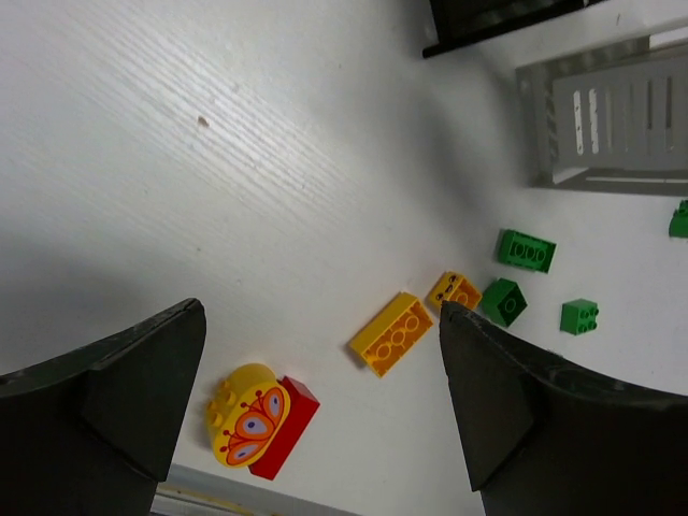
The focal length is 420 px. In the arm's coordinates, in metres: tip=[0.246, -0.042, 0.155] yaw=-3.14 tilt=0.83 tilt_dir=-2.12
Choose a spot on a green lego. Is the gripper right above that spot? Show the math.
Green lego: pixel (505, 303)
Going straight down, the gripper lands at: (217, 247)
Error right in the picture ≈ 0.249 m
Error up in the picture ≈ -0.069 m
Picture right, in the arm's axes = (cos(yaw), sin(yaw)) = (cos(-3.14), sin(-3.14)) = (-1.000, -0.002)
Picture up, in the arm's axes = (-sin(yaw), cos(yaw)) = (0.002, -1.000)
Move = error right × picture right + error up × picture up = 0.249 × (-1.000, -0.002) + (-0.069) × (0.002, -1.000) = (-0.249, 0.069) m
New position = tip + move = (0.246, -0.042) + (-0.249, 0.069) = (-0.003, 0.027) m
Length of the move = √((-0.249)² + 0.069²) = 0.258 m
Lined up (within 0.02 m)? 0.258 ≥ 0.02, so no
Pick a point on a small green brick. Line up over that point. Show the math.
Small green brick: pixel (578, 314)
Going straight down, the gripper lands at: (217, 247)
Error right in the picture ≈ 0.365 m
Error up in the picture ≈ -0.099 m
Picture right, in the arm's axes = (cos(yaw), sin(yaw)) = (cos(-3.14), sin(-3.14)) = (-1.000, -0.002)
Picture up, in the arm's axes = (-sin(yaw), cos(yaw)) = (0.002, -1.000)
Move = error right × picture right + error up × picture up = 0.365 × (-1.000, -0.002) + (-0.099) × (0.002, -1.000) = (-0.365, 0.098) m
New position = tip + move = (0.246, -0.042) + (-0.365, 0.098) = (-0.119, 0.056) m
Length of the move = √((-0.365)² + 0.098²) = 0.378 m
Lined up before moving (within 0.02 m)? 0.378 ≥ 0.02, so no
